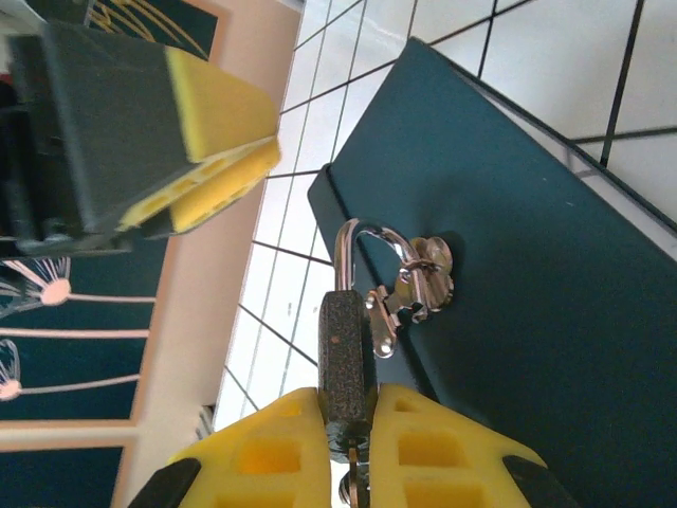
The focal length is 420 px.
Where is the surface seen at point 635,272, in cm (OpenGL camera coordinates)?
(5.4, -0.3, -7.5)

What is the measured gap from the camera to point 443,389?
0.109 metres

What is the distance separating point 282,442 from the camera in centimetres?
7.0

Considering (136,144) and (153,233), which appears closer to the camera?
(136,144)

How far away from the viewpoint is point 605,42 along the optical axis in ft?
0.717

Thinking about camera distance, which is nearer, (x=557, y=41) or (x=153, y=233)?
(x=153, y=233)

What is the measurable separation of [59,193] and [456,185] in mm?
119

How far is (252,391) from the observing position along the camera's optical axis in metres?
0.544

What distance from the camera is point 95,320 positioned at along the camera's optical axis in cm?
61.9

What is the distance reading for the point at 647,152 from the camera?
0.630 feet

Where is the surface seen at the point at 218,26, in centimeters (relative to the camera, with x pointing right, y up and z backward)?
(-18.8, 36.4, -65.1)

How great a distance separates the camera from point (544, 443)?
3.32 inches

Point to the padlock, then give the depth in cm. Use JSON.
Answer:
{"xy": [344, 355], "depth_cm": 8.2}

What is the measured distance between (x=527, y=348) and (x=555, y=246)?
23 mm

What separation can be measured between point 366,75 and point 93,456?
26.73 inches

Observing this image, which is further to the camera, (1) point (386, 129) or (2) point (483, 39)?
(2) point (483, 39)

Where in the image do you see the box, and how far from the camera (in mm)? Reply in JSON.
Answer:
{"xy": [529, 319], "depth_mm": 91}

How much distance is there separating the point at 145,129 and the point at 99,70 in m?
0.020

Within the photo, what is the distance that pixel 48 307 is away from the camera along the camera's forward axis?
23.15 inches
